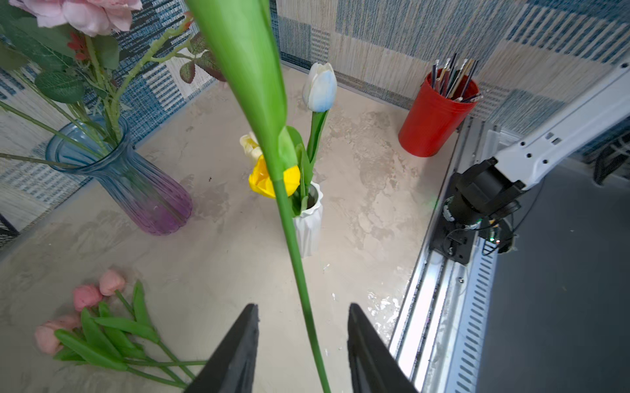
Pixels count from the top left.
claw tip to the white tulip at (x=320, y=87) distance ... 18.8 centimeters
